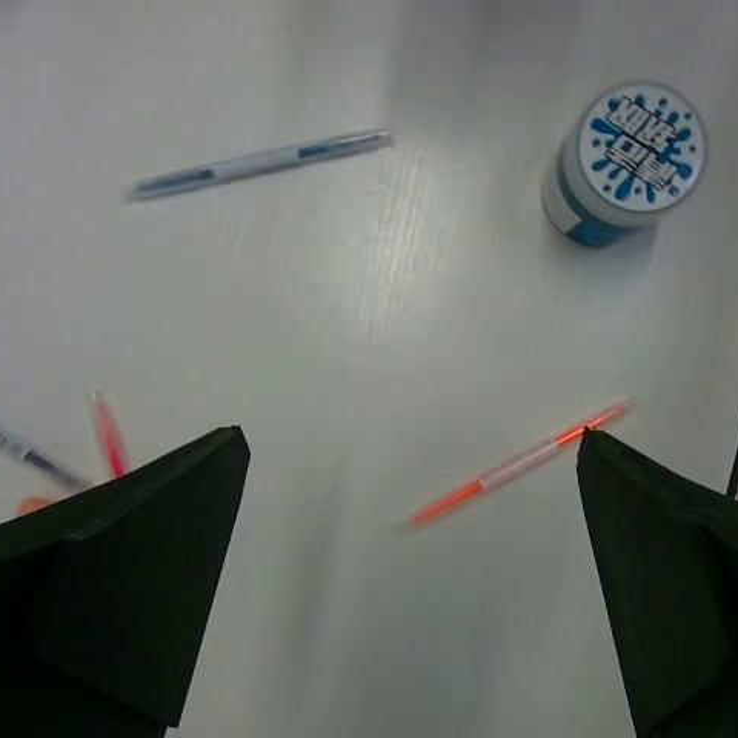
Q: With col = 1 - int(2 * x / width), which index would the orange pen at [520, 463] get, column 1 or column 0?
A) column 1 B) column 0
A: B
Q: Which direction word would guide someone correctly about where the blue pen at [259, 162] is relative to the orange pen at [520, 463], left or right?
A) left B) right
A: A
